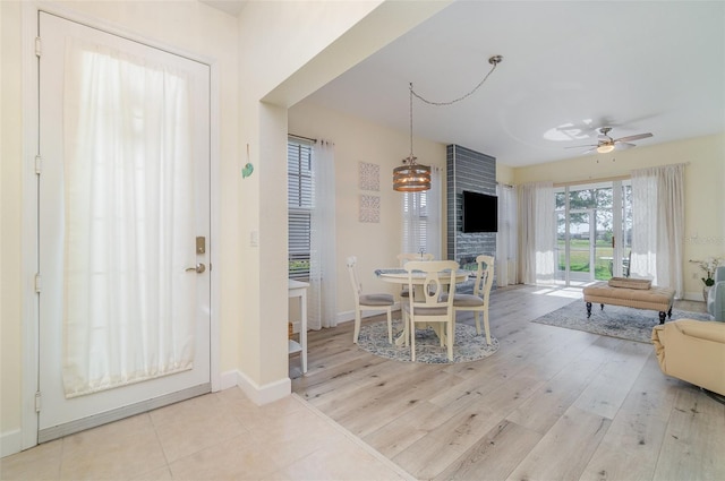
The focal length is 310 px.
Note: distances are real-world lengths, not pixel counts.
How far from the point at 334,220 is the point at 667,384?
3529mm

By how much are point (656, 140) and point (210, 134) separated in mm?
7517

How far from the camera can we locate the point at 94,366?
1904 millimetres

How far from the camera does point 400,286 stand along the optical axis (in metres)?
5.03

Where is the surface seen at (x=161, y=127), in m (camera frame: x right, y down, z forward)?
(-1.35, -0.76, 2.11)

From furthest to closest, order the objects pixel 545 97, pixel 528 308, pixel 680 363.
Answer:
pixel 528 308 > pixel 545 97 > pixel 680 363

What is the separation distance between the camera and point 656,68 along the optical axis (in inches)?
129

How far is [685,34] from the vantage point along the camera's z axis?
8.98 ft

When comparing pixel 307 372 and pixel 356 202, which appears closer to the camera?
pixel 307 372

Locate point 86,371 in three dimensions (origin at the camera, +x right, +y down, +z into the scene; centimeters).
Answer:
(-165, 79, 188)

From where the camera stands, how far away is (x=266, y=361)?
7.30 ft

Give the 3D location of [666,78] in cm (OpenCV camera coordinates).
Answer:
(338, -180, 349)

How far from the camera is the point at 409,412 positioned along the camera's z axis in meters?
2.09

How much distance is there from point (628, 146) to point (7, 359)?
705 cm

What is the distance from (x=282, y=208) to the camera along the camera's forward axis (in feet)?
7.57

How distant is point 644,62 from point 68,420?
5.56 m

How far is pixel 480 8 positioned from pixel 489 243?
5091mm

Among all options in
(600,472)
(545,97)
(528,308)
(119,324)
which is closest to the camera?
(600,472)

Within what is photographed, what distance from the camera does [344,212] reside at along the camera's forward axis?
4.42 m

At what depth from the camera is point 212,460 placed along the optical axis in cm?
164

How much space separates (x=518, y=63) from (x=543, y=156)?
4.48 meters

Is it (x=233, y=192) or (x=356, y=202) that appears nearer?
(x=233, y=192)

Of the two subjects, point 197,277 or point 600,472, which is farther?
point 197,277
